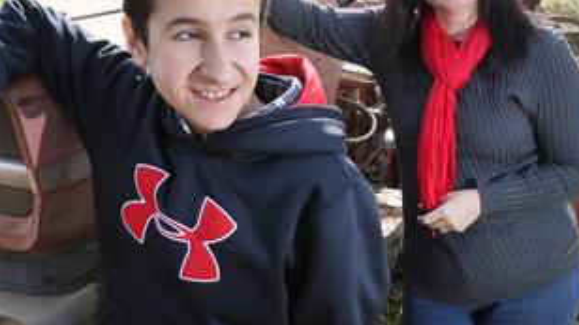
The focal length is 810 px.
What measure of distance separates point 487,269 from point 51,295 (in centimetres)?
113

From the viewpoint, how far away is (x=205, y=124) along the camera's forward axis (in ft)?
4.45

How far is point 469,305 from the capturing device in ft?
7.39

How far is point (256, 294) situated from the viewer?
4.48 ft

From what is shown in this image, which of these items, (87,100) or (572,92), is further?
(572,92)

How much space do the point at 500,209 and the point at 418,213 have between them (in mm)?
287

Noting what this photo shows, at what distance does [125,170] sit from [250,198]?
261 mm

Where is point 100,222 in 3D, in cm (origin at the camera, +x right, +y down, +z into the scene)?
(-36, 12, 154)

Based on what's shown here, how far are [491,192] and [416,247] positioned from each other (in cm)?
34

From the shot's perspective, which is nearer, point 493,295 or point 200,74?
point 200,74

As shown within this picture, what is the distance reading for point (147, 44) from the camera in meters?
1.39

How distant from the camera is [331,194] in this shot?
132 centimetres

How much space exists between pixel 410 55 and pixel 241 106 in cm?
96

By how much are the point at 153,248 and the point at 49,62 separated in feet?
1.56

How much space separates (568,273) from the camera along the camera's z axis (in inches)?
91.6

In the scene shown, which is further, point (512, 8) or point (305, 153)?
point (512, 8)

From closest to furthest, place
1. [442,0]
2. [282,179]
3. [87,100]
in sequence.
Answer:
[282,179], [87,100], [442,0]

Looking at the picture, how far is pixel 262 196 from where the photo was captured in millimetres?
1331

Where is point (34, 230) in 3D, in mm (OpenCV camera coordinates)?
(-514, 136, 1606)

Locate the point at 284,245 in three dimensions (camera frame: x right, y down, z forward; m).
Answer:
(-0.01, 0.14, 1.32)

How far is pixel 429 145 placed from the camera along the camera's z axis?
2109 mm

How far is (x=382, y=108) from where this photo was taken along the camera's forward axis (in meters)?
3.86

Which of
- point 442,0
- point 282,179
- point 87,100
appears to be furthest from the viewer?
point 442,0
